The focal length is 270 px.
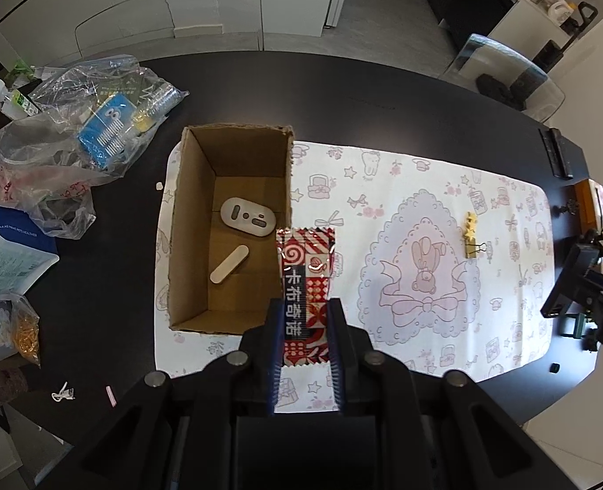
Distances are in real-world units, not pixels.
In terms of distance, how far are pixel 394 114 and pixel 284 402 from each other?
0.496 metres

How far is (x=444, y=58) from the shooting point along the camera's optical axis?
4.523ft

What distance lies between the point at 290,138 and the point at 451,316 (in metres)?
0.360

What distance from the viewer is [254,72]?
0.400 meters

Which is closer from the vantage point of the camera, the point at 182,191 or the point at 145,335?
the point at 182,191

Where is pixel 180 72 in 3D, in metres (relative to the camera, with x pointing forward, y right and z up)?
(0.388, -0.224, 0.314)

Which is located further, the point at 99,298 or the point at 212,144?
the point at 99,298

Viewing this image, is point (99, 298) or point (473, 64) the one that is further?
point (473, 64)

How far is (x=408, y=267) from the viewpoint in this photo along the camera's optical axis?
38.2 cm

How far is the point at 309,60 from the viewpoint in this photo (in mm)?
414

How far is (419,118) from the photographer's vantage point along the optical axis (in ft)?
1.381

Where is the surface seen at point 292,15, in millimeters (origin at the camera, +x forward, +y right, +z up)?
(1110, -59, 1280)

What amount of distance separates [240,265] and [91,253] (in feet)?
0.836

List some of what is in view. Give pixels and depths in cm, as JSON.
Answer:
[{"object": "open cardboard box", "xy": [187, 227], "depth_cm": 26.2}, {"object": "small white stick", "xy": [229, 264], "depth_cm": 34.1}, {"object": "white mouse", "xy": [246, 214], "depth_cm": 34.6}]

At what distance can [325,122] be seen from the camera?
39.9cm

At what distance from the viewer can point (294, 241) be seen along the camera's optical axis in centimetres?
12.6

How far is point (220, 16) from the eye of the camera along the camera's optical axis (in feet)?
3.575

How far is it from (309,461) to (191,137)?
476mm
